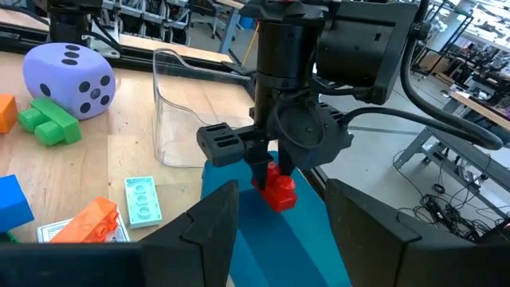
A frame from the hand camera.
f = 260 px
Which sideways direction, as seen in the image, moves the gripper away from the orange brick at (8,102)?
right
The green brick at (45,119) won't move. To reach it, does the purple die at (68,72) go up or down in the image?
down
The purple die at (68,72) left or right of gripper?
left
